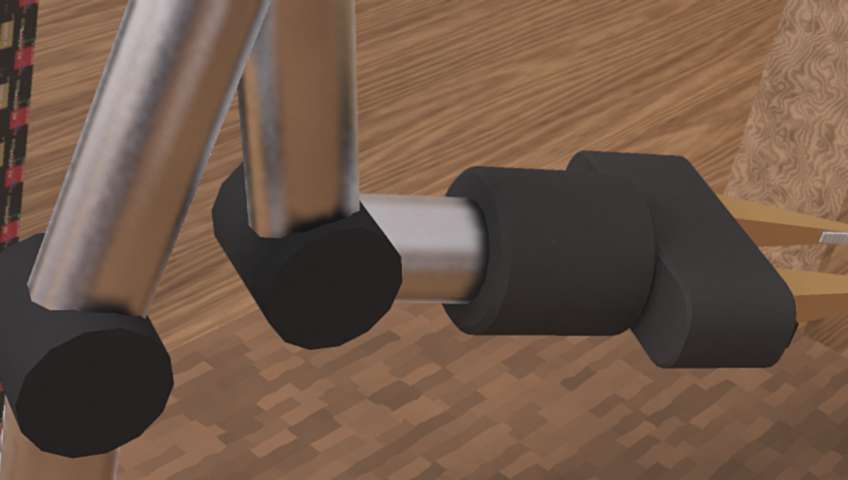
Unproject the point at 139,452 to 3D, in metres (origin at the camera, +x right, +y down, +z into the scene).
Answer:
(-0.137, 0.102, 0.849)

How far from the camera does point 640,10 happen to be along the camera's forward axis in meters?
3.471

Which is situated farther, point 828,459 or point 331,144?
point 828,459

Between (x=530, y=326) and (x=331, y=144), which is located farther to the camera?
(x=530, y=326)

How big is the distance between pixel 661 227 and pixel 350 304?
145 mm

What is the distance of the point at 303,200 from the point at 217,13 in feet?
0.349

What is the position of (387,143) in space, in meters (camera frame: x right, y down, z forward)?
(-0.058, -0.154, 2.817)

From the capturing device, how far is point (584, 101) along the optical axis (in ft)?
10.111

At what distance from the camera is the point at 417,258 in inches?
27.20

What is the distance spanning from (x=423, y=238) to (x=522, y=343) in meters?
0.309

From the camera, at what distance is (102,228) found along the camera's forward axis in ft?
1.938

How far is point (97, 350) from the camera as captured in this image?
0.601 m

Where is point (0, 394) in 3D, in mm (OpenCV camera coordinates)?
(-483, 176, 2017)

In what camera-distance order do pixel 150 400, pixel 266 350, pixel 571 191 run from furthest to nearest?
pixel 266 350 > pixel 571 191 > pixel 150 400

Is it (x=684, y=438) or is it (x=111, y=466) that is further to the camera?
(x=684, y=438)

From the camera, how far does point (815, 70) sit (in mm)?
2239

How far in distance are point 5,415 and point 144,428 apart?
2.10 inches

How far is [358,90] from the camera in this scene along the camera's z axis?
2.953m

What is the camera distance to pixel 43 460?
635mm

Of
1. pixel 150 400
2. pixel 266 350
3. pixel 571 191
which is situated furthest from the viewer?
pixel 266 350

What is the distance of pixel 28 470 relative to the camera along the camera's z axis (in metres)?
0.640

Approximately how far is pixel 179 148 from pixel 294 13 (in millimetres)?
59

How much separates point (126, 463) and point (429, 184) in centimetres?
190.7
